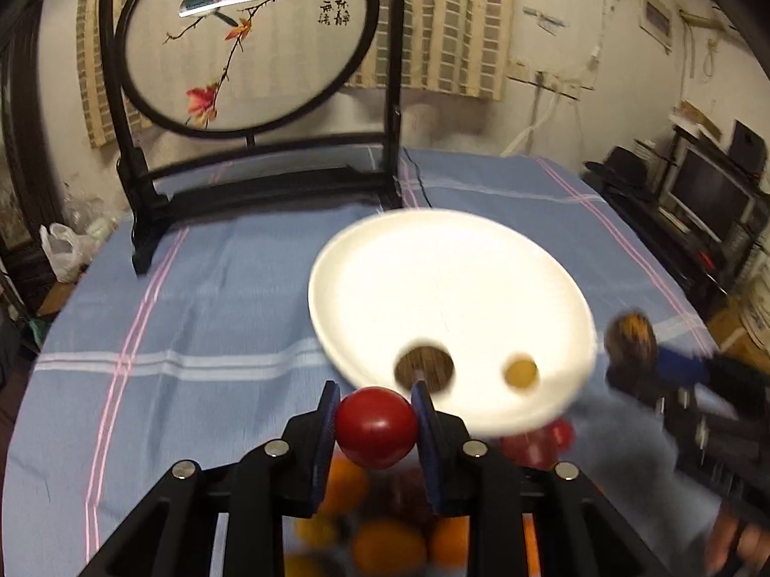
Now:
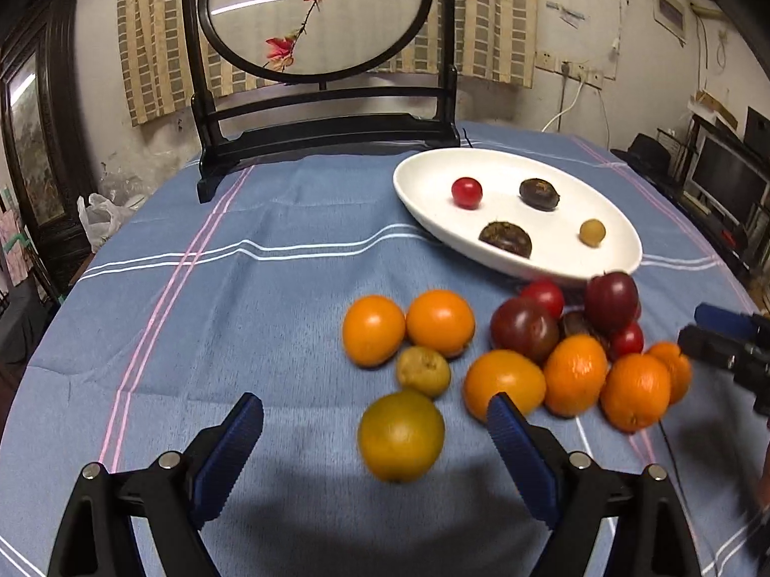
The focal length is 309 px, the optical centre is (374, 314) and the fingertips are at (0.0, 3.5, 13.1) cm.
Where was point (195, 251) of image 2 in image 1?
[129, 354]
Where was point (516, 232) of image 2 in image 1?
[437, 360]
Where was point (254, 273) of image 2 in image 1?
[178, 394]
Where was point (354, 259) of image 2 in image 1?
[267, 387]
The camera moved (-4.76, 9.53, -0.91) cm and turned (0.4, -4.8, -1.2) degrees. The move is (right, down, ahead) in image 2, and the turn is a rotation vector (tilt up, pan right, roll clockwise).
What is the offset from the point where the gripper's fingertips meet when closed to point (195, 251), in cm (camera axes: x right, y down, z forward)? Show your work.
Same point in image 1: (129, 354)
Lens distortion: too large to triangulate
Depth by eye ≈ 25.1 cm
Right of the camera ≈ -16.8 cm
Down from the camera ≈ -6.0 cm
From the fingertips = (right, down, depth) - fingertips = (-16.8, -6.0, 25.1) - (0.0, 3.5, 13.1) = (-16.8, -9.5, 12.0) cm
Between the fingers? no
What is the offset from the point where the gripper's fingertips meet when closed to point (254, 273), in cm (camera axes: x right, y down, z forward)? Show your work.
Same point in image 1: (178, 394)
Lens distortion: too large to triangulate
Depth by eye ≈ 22.6 cm
Right of the camera ≈ -9.4 cm
Down from the camera ≈ -3.2 cm
From the fingertips = (right, down, depth) - fingertips = (-9.4, -3.2, 22.6) - (0.0, 3.5, 13.1) = (-9.4, -6.7, 9.5) cm
Between the fingers? no
